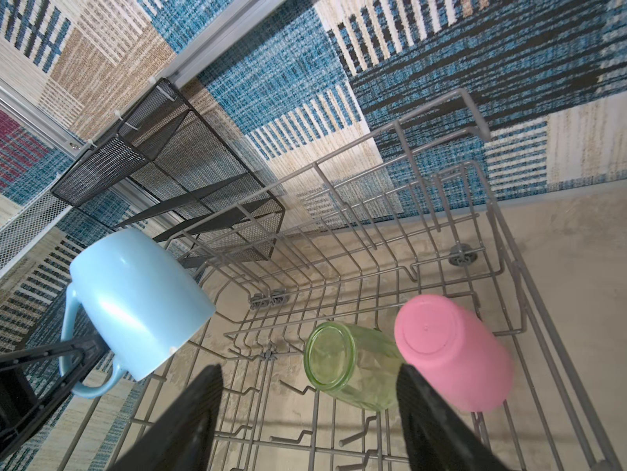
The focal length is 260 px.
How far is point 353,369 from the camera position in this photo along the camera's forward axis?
247 millimetres

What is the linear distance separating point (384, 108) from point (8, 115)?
2.500 ft

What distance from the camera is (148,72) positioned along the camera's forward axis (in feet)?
1.393

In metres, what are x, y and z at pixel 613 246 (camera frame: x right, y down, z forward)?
(0.345, 0.011, 0.310)

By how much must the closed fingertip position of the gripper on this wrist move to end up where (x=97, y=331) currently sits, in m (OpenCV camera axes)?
(-0.180, 0.027, 0.126)

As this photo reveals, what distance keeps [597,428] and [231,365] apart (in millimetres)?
508

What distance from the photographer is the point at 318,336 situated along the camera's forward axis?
29.0 cm

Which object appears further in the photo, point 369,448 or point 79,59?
point 79,59

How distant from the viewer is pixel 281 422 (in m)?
0.398

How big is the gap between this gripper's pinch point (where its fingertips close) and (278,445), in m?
0.367

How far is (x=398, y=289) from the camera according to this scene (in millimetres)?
404

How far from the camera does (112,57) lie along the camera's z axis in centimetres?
41.8

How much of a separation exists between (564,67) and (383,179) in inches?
9.86

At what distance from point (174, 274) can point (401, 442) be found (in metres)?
0.304

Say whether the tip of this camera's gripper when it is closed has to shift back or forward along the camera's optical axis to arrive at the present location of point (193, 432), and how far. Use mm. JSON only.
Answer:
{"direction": "back", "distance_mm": 20}

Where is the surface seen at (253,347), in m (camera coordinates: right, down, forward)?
(-0.117, 0.204, 0.513)

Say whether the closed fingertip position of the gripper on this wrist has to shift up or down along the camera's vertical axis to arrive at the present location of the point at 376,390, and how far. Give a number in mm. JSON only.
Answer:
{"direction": "down", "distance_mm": 91}

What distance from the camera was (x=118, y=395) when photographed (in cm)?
64.4

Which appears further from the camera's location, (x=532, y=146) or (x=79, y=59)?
(x=79, y=59)

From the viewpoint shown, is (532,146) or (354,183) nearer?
(532,146)

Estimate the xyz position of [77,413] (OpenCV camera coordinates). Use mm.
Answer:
(-522, 368, 578)

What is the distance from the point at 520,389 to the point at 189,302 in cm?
34.3

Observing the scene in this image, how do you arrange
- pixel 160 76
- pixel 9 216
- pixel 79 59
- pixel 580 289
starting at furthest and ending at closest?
pixel 9 216 > pixel 79 59 > pixel 160 76 > pixel 580 289

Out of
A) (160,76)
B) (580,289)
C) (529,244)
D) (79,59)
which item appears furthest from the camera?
(79,59)

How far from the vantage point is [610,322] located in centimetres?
27.6

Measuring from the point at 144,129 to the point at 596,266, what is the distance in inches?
27.23

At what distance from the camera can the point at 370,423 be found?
1.096ft
